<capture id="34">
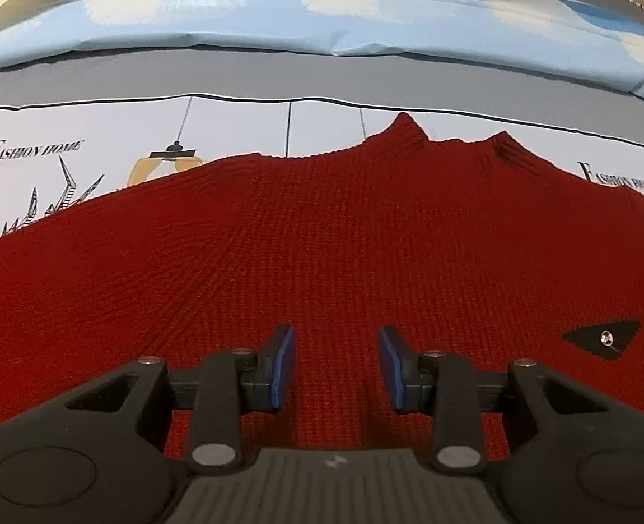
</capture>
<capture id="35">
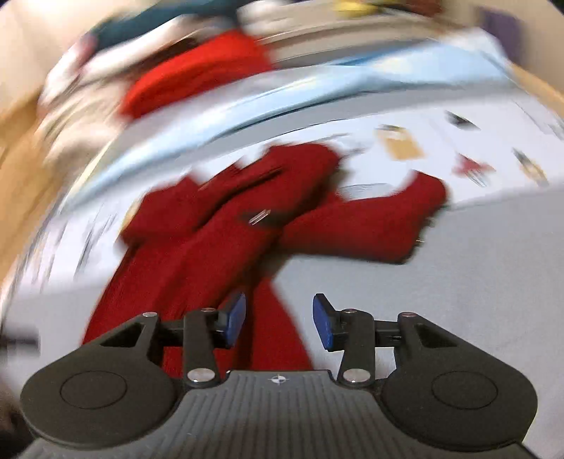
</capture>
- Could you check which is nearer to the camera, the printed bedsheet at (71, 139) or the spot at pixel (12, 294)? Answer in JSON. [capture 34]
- {"estimate": "spot at pixel (12, 294)"}
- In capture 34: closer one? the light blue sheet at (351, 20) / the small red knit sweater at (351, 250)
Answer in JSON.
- {"estimate": "small red knit sweater"}
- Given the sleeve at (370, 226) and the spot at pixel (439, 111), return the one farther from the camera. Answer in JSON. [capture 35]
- {"estimate": "spot at pixel (439, 111)"}
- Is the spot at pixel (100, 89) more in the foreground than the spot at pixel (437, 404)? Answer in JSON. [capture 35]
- {"estimate": false}
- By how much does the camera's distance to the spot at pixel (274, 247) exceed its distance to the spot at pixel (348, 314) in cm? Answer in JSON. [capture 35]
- {"estimate_cm": 26.9}
